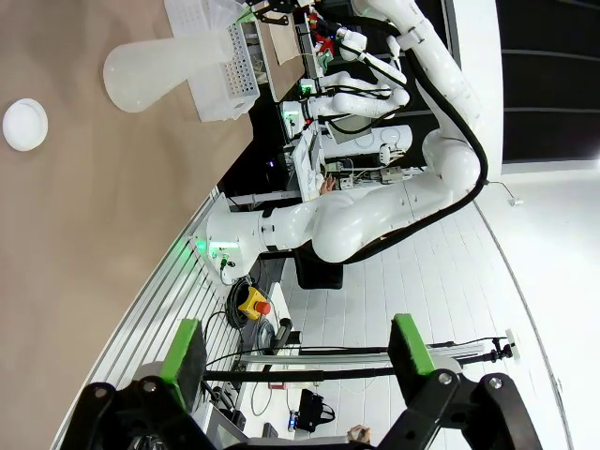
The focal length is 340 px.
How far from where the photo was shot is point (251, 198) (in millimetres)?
2191

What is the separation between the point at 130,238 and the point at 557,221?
4569mm

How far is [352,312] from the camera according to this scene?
3306 millimetres

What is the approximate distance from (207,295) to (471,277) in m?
3.139

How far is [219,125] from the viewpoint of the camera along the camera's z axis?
72.3cm

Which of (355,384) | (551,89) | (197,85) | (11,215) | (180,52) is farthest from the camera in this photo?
(551,89)

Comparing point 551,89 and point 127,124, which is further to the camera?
point 551,89

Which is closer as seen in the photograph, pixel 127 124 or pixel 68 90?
pixel 68 90

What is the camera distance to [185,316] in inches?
29.51

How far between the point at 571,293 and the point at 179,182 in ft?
11.839

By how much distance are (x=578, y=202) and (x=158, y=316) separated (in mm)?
5102

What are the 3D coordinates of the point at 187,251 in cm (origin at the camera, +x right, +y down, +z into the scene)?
(-27.4, 5.0, 79.8)

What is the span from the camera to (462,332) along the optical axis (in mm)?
2736

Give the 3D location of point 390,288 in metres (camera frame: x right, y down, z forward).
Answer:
(0.959, 0.596, 3.435)

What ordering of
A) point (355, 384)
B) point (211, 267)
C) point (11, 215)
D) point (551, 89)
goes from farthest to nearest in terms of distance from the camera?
point (551, 89) → point (355, 384) → point (211, 267) → point (11, 215)

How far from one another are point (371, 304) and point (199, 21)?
3160 millimetres

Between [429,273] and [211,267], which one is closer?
[211,267]

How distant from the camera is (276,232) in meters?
0.851

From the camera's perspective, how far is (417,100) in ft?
15.350

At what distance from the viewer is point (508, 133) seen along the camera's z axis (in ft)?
14.287

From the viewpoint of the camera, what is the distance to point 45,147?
0.276 metres

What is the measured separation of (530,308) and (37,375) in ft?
11.361

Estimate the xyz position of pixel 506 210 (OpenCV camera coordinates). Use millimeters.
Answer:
(2693, -272, 3825)
